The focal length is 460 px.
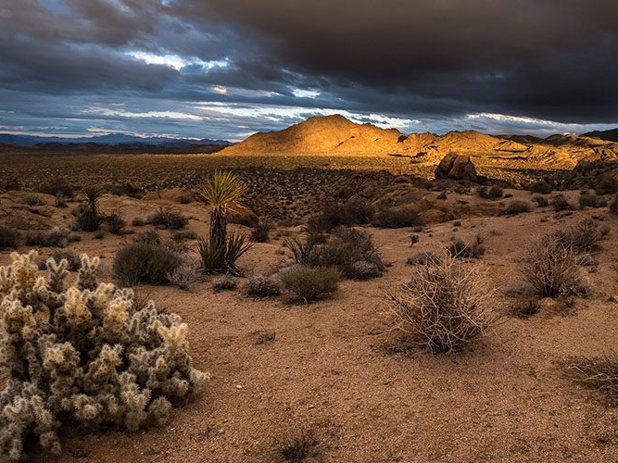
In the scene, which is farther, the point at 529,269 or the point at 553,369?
the point at 529,269

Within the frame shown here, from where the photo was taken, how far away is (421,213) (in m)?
20.2

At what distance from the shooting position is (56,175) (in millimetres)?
45889

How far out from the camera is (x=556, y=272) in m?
7.08

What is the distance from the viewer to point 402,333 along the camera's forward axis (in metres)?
5.99

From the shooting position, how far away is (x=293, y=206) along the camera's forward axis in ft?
94.1

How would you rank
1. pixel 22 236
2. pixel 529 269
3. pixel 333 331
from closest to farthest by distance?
1. pixel 333 331
2. pixel 529 269
3. pixel 22 236

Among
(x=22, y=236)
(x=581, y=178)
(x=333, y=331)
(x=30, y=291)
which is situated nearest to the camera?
(x=30, y=291)

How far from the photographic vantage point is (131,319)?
4505 millimetres

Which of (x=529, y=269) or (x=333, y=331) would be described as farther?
(x=529, y=269)

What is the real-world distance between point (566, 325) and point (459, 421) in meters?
3.02

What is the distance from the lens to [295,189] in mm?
37010

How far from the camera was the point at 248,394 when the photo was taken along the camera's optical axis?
4617 millimetres

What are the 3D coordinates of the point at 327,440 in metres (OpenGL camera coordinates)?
(0.16, -1.74, -3.82)

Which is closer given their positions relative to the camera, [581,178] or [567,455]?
[567,455]

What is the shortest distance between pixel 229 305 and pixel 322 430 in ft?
13.2

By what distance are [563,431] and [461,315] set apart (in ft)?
5.54

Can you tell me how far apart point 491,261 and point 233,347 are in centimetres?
720

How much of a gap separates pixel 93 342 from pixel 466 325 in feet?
12.9

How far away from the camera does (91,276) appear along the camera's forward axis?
463 centimetres

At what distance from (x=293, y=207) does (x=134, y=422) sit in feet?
81.0

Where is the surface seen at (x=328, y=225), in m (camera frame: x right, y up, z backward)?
(0.82, 0.25, -19.01)

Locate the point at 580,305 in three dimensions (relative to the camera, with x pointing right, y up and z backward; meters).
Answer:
(4.11, -1.11, -6.80)
